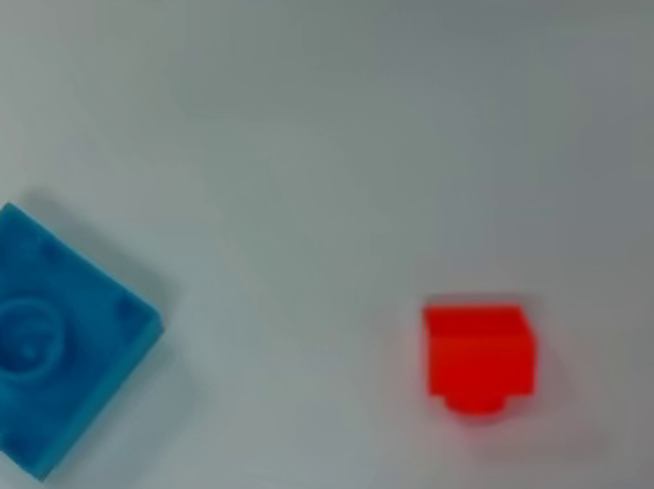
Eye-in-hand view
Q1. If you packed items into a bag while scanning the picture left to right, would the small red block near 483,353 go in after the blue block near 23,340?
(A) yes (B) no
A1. (A)

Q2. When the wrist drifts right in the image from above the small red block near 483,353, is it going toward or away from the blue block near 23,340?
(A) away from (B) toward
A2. (A)

